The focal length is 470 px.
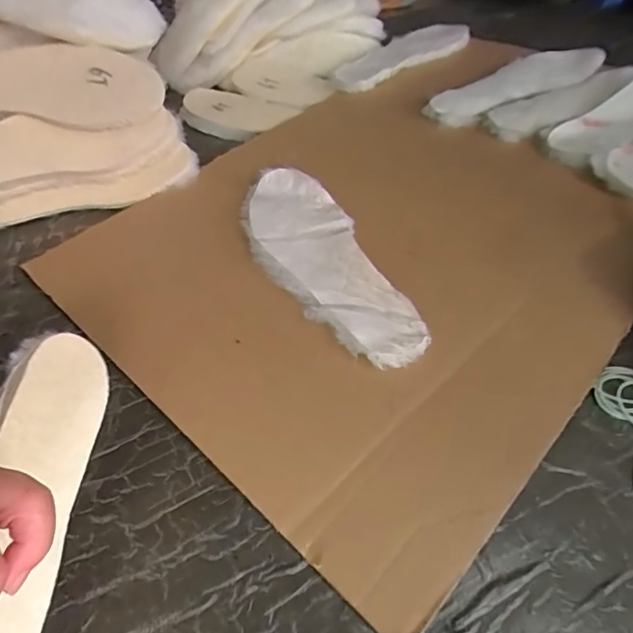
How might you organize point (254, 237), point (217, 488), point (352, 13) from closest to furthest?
point (217, 488), point (254, 237), point (352, 13)

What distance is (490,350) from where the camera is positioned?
0.400m

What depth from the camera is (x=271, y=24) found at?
0.780 metres

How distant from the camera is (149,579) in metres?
0.298

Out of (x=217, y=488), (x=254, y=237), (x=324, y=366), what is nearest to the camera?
(x=217, y=488)

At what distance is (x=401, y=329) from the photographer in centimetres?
39.5

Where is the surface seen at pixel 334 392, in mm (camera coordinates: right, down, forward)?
(14, 61, 380)

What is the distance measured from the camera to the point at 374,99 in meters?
0.700

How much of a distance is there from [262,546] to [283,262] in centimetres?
25.2

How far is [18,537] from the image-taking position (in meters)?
0.181

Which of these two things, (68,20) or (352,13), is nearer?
(68,20)

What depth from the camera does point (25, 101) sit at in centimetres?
52.8

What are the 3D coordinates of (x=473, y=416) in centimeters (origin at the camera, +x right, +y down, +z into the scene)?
(12.0, 7.7, 36.1)

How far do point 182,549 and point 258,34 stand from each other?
0.765 metres

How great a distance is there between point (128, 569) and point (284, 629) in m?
0.107

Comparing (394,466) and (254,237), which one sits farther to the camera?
(254,237)

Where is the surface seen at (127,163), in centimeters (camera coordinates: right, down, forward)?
(-22.3, -18.0, 55.7)

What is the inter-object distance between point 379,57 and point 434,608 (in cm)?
79.8

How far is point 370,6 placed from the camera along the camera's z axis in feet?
2.753

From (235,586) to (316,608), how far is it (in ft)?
0.171

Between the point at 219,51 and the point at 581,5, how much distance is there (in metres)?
0.783

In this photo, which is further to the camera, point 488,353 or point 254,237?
point 254,237

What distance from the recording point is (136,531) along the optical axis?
1.048ft
